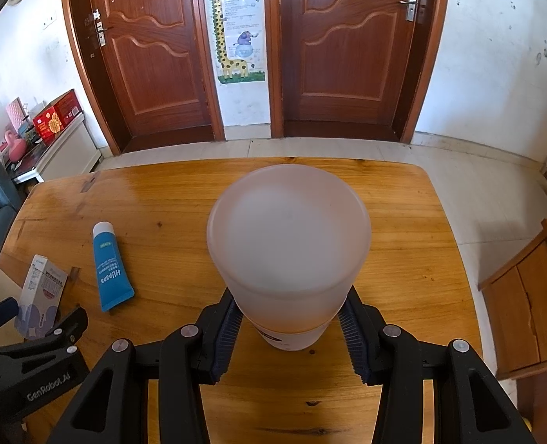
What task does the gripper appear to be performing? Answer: Grasping a pale, translucent object.
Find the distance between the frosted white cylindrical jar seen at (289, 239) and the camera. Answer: Roughly 6.3 cm
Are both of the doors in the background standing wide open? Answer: No, both doors appear to be closed.
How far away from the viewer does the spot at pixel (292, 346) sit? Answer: Roughly 11.2 cm
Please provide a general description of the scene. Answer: A black gripper is positioned over a glossy wooden table, with a pale, translucent rounded object between its fingers. A blue tube and a small, mostly white box lie toward the left side of the table. Behind it are two reddish-brown doors, a wall chart with a giraffe, and a pale tiled floor.
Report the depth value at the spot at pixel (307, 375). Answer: Roughly 12.8 cm
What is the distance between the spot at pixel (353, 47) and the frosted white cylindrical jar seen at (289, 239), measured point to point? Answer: Roughly 148.3 cm
